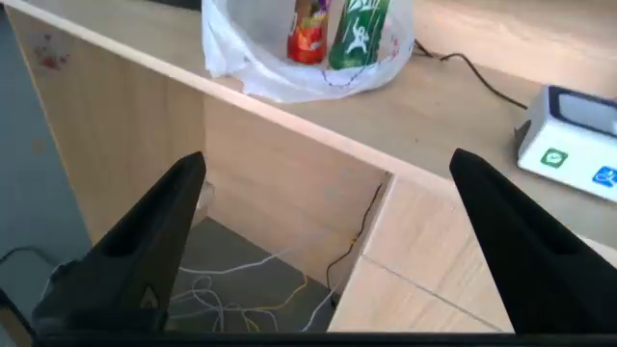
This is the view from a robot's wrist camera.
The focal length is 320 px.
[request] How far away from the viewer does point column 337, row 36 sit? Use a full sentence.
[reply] Along the camera's viewing axis, point column 337, row 36 is 42.9 centimeters out.
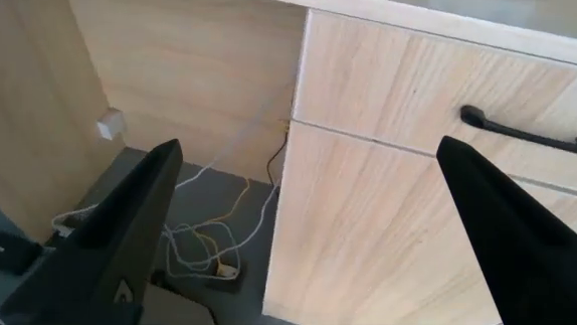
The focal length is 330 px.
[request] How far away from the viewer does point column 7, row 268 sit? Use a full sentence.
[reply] Along the camera's viewing axis, point column 7, row 268 is 103.1 centimeters out.
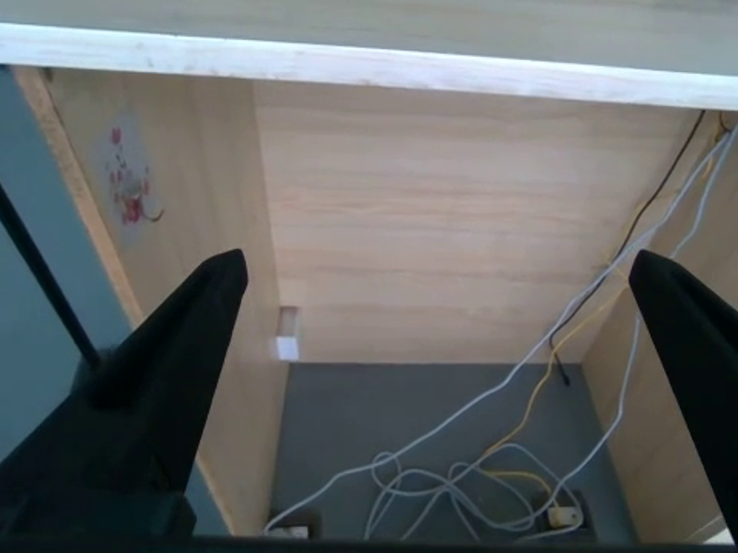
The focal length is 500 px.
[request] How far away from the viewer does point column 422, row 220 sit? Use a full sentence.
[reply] Along the camera's viewing axis, point column 422, row 220 is 93.1 centimeters out.
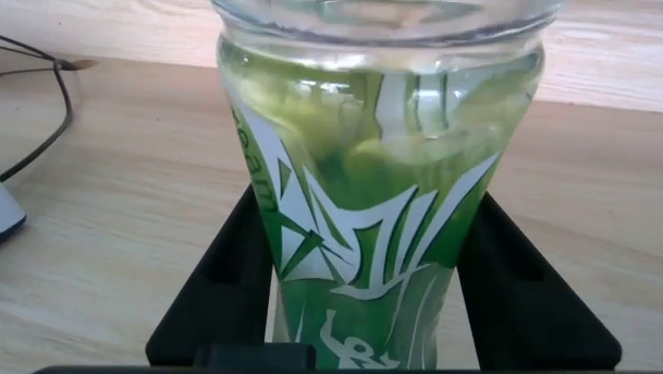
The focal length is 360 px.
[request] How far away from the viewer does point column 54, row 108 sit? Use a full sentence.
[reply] Along the camera's viewing axis, point column 54, row 108 is 42.0 centimeters out.
